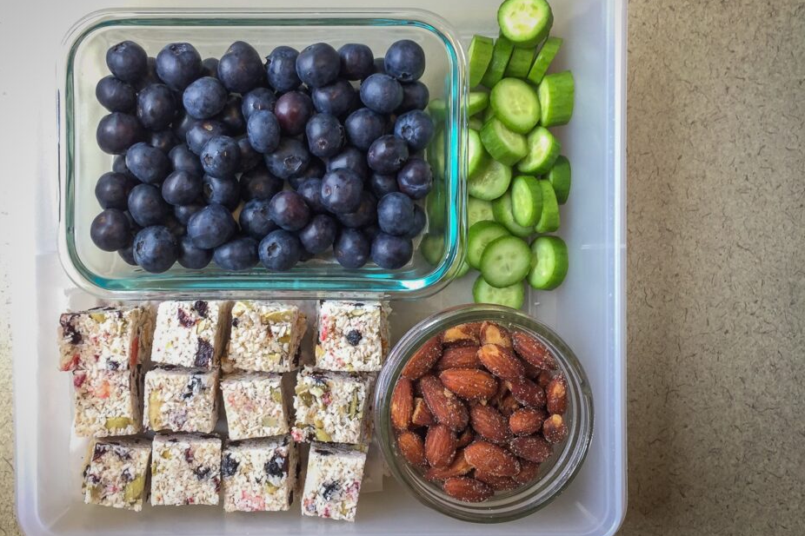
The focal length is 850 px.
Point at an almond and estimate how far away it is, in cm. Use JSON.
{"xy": [469, 382], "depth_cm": 35.1}
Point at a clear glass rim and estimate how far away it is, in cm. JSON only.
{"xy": [550, 468], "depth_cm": 36.6}
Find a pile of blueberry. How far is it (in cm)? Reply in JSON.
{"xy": [259, 152], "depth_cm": 36.1}
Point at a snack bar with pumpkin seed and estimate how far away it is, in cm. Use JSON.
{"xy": [263, 337], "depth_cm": 37.2}
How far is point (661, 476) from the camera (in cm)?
41.6
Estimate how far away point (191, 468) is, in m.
0.381
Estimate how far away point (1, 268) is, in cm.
41.6
